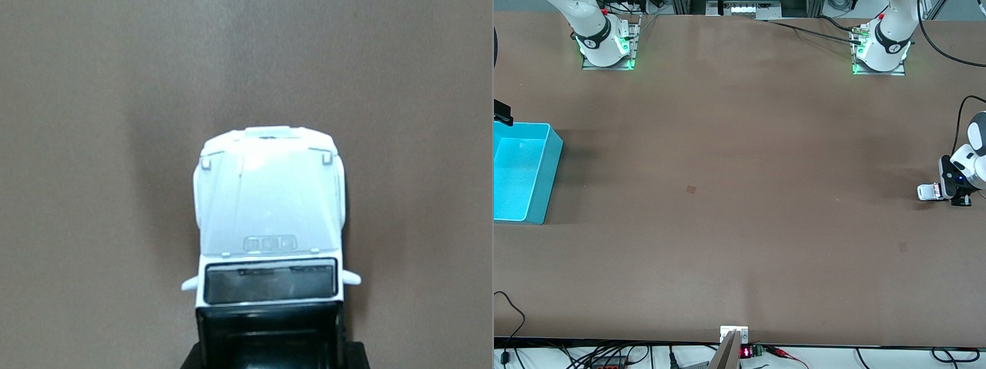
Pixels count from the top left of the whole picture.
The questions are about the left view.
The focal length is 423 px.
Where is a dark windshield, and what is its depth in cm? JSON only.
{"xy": [271, 281], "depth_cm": 12.7}
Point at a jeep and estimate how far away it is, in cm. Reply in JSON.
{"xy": [270, 245], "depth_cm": 13.2}
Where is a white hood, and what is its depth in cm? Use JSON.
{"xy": [270, 206], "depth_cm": 13.3}
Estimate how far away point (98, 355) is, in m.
0.17
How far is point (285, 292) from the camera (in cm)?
12.6
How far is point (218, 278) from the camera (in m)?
0.13
